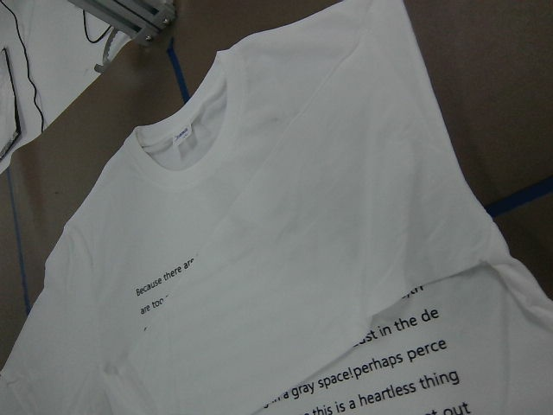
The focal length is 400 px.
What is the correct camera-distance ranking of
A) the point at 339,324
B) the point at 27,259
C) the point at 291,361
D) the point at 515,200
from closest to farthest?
the point at 515,200
the point at 339,324
the point at 291,361
the point at 27,259

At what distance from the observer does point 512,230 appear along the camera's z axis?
28.8 cm

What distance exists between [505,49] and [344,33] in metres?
0.139

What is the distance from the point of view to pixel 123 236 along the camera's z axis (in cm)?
51.1

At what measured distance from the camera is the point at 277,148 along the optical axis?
0.401 metres

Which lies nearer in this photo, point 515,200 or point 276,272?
point 515,200

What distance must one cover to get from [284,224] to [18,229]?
50.2 centimetres

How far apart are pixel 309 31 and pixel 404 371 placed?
1.057 feet

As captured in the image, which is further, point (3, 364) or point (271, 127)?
point (3, 364)

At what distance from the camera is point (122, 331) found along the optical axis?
1.613 feet

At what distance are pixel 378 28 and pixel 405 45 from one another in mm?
32

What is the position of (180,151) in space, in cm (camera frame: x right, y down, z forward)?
(-11.6, -6.5, 47.5)

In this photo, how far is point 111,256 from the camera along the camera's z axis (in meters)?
0.518

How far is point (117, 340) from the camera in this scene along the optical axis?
0.495 metres

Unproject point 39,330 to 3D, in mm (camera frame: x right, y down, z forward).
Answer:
(-349, 182, 584)

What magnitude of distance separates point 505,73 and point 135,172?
41.7 centimetres

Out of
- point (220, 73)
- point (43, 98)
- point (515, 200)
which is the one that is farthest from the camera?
point (43, 98)

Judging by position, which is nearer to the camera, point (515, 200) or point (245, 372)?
point (515, 200)

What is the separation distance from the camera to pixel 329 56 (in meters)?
0.381

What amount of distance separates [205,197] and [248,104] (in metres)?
0.113

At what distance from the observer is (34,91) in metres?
0.877

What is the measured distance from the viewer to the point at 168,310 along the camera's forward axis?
454 mm

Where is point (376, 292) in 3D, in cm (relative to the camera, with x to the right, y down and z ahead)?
(8.0, 7.0, 32.4)
